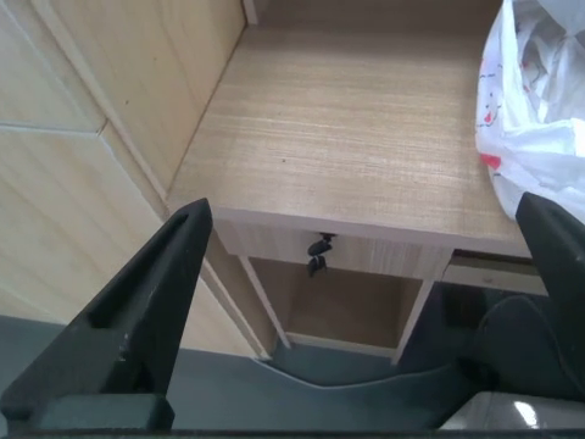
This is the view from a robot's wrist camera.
[request] Could you estimate how far point 132,235 is from the camera? Roughly is fine.
[reply] 47 centimeters
[request] Depth-wise, which is further back, point 365,82 or point 260,312?
[reply] point 260,312
[request] Range to point 234,259? Roughly is fine.
[reply] 62 centimeters
[request] Distance of point 529,59 from the lens? Roughly is fine.
[reply] 45 centimeters
[request] Give the depth of point 184,278 relative to the camera. Roughly is fine.
[reply] 11 centimeters
[request] Determine the distance from point 234,259 to point 365,82. Roughly is fine.
[reply] 32 centimeters
[request] Camera-to-point 423,344 range? Roughly is fine.
[reply] 93 centimeters
